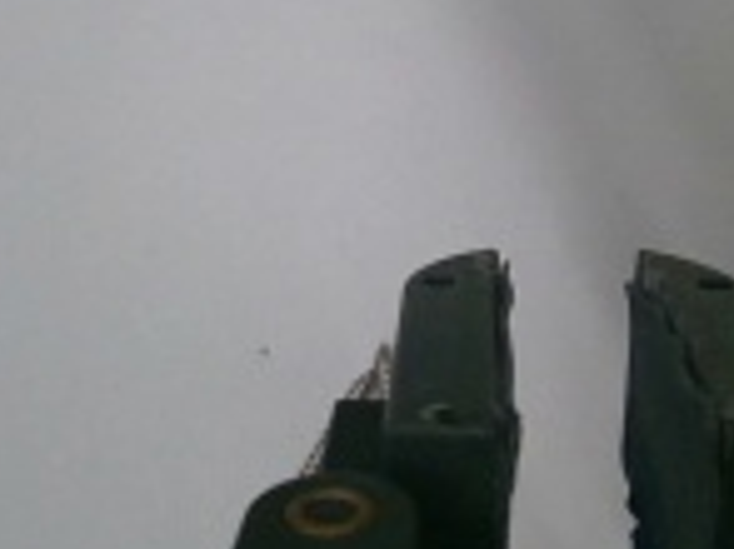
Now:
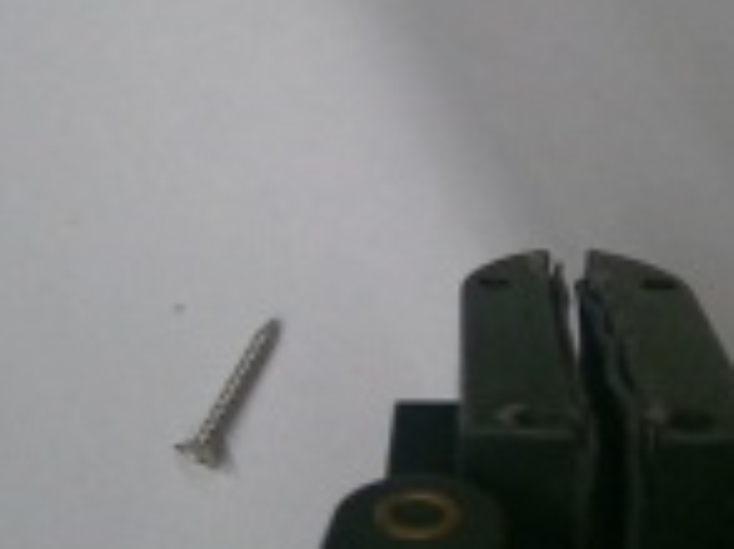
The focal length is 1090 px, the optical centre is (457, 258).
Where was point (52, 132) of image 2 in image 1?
[126, 150]
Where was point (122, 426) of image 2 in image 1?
[198, 481]
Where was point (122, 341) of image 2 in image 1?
[200, 386]
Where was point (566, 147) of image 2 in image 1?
[694, 194]
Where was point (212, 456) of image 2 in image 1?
hidden
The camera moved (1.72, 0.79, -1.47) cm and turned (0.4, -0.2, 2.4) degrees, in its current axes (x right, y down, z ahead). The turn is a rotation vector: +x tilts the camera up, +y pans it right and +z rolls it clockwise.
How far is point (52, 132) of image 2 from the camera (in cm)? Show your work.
Same point in image 1: (126, 150)
Lens distortion: small
Corrected for the turn = (126, 150) rotated by (-0.4, 0.2, -2.4) degrees = (126, 172)
Disparity in x = 126 - 52 = 74 px
Pixels from centre = 126 - 457 = -331 px
Depth = (focal length · move right - pixels from centre · move ahead) / disparity = (1090 · 1.72 - (-331) · (-1.47)) / 74 = (1874.8 - 486.57) / 74 = 1388.23 / 74 = 18.8 cm
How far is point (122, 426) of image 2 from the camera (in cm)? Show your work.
Same point in image 1: (198, 481)
Lens distortion: small
Corrected for the turn = (198, 481) rotated by (-0.4, 0.2, -2.4) degrees = (211, 499)
Disparity in x = 211 - 122 = 89 px
Pixels from centre = 211 - 457 = -246 px
Depth = (focal length · move right - pixels from centre · move ahead) / disparity = (1090 · 1.72 - (-246) · (-1.47)) / 89 = (1874.8 - 361.62) / 89 = 1513.18 / 89 = 17.0 cm
